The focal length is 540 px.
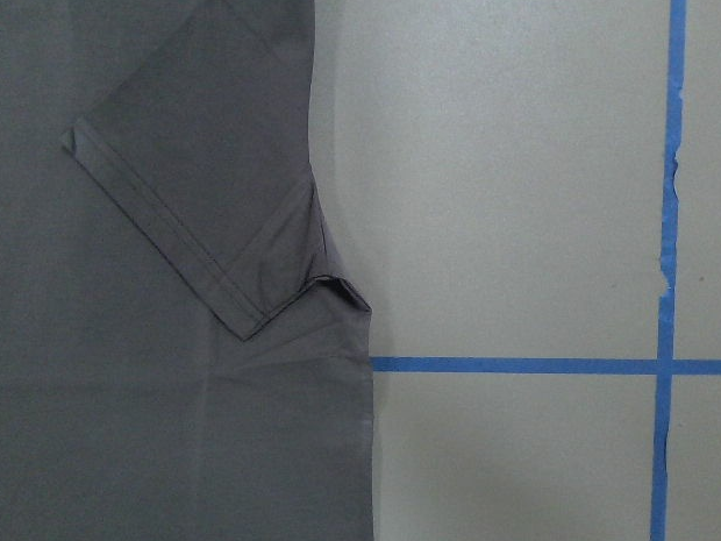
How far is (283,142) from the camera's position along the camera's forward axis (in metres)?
0.34

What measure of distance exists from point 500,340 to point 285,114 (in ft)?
0.66

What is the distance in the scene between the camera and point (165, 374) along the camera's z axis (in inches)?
13.65

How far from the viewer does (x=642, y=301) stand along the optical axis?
1.123 feet

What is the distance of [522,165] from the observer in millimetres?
342

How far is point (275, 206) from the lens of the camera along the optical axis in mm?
345

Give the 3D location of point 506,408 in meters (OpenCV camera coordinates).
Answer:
(0.094, 0.090, 0.347)

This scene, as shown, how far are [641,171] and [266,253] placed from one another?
0.24 m

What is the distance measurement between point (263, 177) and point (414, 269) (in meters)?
0.11

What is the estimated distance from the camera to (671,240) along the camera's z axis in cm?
34.0

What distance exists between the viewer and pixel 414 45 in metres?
0.34

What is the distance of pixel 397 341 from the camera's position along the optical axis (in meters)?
0.35

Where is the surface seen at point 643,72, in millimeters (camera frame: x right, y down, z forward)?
(179, -125, 338)

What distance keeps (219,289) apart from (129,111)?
127 millimetres

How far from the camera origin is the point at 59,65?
346mm

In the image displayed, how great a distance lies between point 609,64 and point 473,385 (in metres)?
0.22

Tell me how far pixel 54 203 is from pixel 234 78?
0.464ft

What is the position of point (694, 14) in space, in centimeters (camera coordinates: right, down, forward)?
(21.1, -16.1, 33.5)
